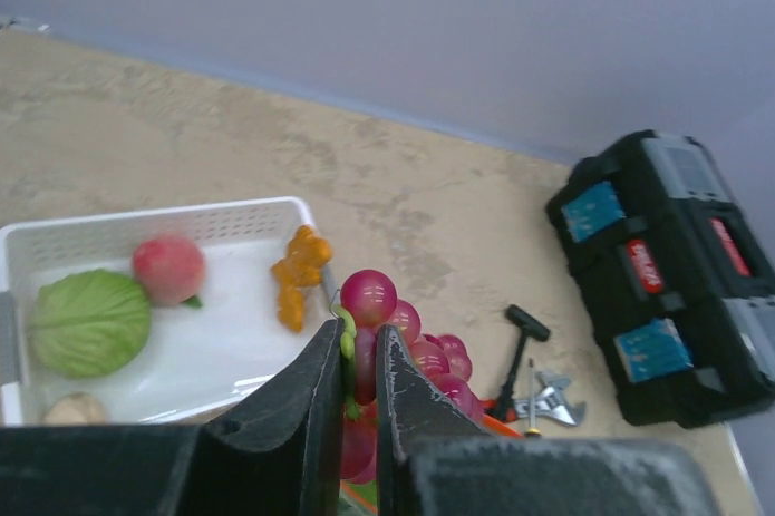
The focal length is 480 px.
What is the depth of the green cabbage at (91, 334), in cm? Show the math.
Physical span ≈ 9.3 cm
Edges: (91, 271), (91, 376)
Span in pixels = 376 - 271 = 105 px
Depth = focal length × physical span / span in pixels = 480 × 9.3 / 105 = 42.5 cm
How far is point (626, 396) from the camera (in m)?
0.70
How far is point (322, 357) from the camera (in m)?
0.11
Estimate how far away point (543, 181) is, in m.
0.90
